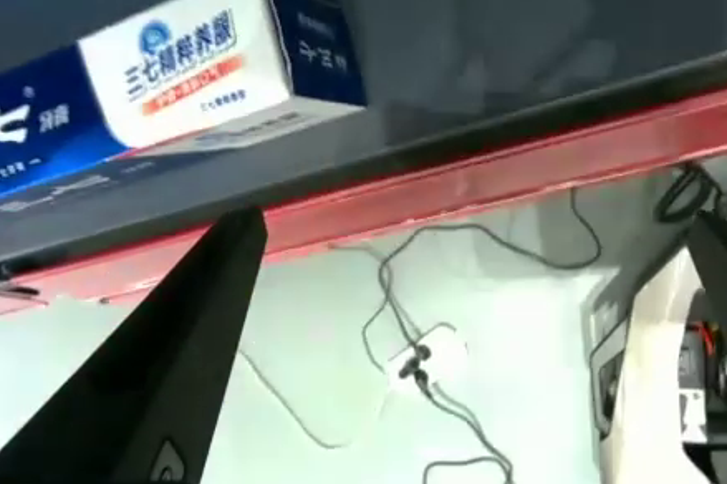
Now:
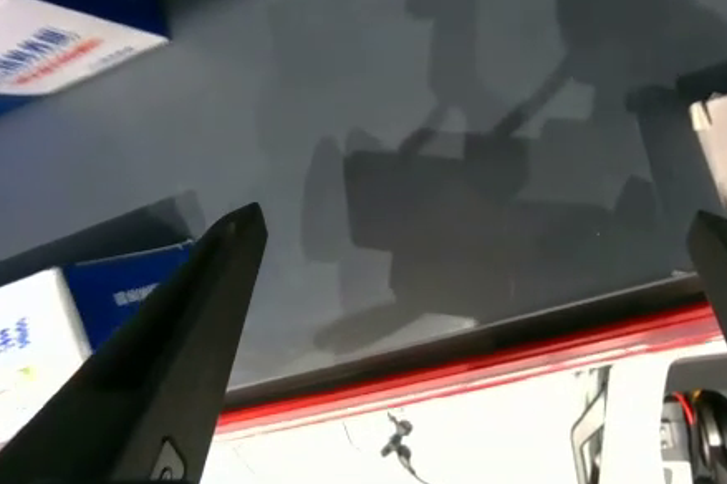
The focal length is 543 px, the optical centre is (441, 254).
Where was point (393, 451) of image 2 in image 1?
[411, 374]
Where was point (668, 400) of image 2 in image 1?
[689, 329]
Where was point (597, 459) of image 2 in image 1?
[612, 388]
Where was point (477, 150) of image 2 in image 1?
out of view
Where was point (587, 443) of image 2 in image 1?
[605, 368]
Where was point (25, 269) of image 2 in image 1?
hidden
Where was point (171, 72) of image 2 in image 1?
out of view
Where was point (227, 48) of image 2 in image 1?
out of view
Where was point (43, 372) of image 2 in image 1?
[237, 68]
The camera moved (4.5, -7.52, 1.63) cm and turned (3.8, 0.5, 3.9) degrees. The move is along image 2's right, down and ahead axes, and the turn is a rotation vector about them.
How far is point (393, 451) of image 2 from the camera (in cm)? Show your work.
Same point in image 1: (411, 374)
Lens distortion: small
Corrected for the turn = (411, 374) rotated by (-3.8, -0.5, -3.9) degrees = (415, 414)
Parallax in y = 414 - 451 = -37 px
Pixels from centre = 414 - 254 = 160 px
Depth = (focal length × move down - pixels from centre × move ahead) / parallax = (543 × (-7.52) - 160 × 1.63) / (-37) = (-4083.36 - 260.8) / (-37) = -4344.16 / (-37) = 117.4 cm
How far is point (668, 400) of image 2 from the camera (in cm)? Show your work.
Same point in image 1: (689, 329)
Lens distortion: small
Corrected for the turn = (689, 329) rotated by (-3.8, -0.5, -3.9) degrees = (692, 349)
Parallax in y = 349 - 400 = -51 px
Pixels from centre = 349 - 254 = 95 px
Depth = (focal length × move down - pixels from centre × move ahead) / parallax = (543 × (-7.52) - 95 × 1.63) / (-51) = (-4083.36 - 154.85) / (-51) = -4238.21 / (-51) = 83.1 cm
